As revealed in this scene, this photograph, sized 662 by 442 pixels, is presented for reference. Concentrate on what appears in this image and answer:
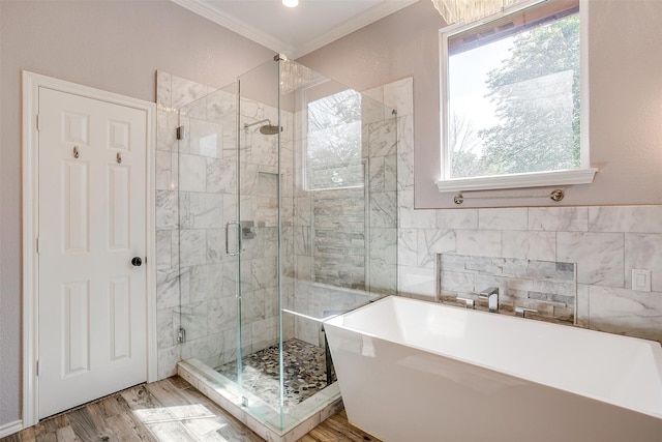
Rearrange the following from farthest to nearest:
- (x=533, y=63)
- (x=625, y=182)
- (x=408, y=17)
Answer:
(x=408, y=17), (x=533, y=63), (x=625, y=182)

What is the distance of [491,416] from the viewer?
1.37 m

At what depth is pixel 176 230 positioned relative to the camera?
2.64 meters

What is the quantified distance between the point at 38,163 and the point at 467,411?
9.25 ft

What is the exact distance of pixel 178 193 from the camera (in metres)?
2.65

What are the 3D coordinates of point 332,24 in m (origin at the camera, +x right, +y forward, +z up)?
(0.02, 3.08, 1.94)

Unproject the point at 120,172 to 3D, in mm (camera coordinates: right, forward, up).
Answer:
(-1566, 2316, 362)

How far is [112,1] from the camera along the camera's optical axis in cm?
225

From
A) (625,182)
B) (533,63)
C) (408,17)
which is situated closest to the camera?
(625,182)

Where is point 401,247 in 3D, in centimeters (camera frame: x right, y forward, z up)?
(62, 271, -23)

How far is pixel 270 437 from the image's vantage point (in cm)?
183

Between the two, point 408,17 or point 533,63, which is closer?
point 533,63

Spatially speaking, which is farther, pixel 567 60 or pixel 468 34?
pixel 468 34

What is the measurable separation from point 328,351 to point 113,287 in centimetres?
166

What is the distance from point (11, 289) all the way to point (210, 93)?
6.32 ft

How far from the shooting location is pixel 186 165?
2668mm

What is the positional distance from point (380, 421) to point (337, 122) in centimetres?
214

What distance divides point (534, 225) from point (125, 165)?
9.68ft

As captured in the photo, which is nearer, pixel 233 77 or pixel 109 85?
pixel 109 85

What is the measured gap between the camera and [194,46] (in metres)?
2.74

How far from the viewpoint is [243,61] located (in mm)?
3121

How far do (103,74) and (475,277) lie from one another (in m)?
3.10

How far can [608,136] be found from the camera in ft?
6.07
